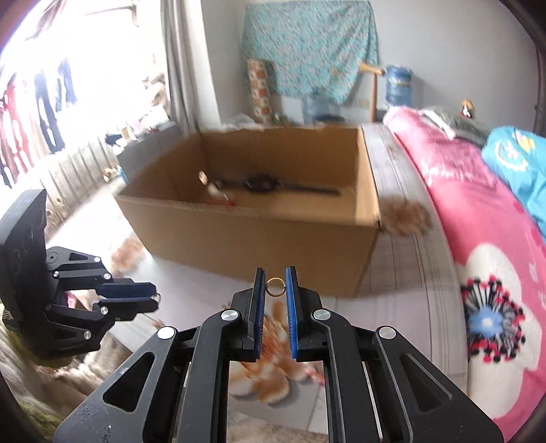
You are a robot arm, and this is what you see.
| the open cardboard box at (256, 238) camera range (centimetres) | 16 |
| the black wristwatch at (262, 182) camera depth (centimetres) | 35 |
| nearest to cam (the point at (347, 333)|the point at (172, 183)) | point at (347, 333) |
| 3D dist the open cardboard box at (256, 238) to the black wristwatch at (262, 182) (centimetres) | 21 |
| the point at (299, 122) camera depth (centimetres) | 200 |
